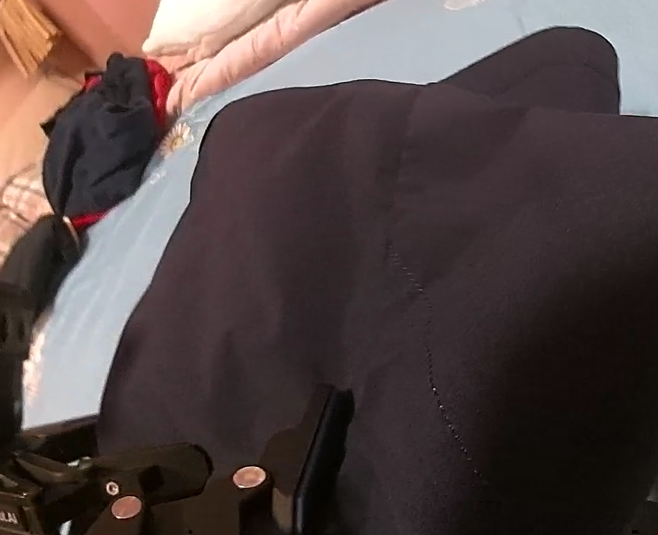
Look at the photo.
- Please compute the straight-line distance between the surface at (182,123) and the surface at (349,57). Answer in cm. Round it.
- 36 cm.
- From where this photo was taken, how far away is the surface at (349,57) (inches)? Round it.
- 15 in.
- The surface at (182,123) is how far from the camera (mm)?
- 638 mm.
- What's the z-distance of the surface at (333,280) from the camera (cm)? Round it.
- 15 cm.
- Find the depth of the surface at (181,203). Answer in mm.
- 433 mm.
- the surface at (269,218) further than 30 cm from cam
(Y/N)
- N.
